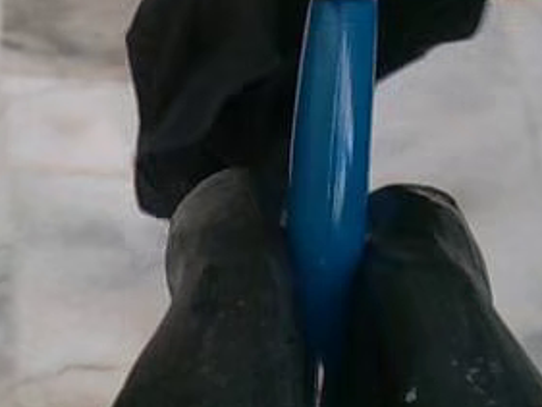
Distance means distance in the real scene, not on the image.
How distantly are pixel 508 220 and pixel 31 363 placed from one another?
55.4cm

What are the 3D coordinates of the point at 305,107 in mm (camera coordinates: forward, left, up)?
(86, -4, 11)

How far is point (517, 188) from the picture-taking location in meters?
0.914

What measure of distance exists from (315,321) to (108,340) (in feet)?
2.545

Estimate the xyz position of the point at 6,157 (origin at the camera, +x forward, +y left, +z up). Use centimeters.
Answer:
(89.7, 31.0, 5.4)

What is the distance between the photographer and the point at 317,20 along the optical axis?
8.7 cm

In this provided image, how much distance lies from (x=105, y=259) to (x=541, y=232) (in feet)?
1.630

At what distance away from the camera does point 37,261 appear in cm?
85.2

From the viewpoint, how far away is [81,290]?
84.3 centimetres

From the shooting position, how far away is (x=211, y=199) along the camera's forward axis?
91 millimetres

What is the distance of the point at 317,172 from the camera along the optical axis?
0.084 m

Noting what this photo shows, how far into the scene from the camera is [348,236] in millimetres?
83

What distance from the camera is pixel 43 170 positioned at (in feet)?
2.927

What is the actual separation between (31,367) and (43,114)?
30.1 cm

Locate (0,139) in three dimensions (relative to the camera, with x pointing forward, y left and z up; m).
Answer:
(0.905, 0.319, 0.075)

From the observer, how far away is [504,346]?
0.223 feet
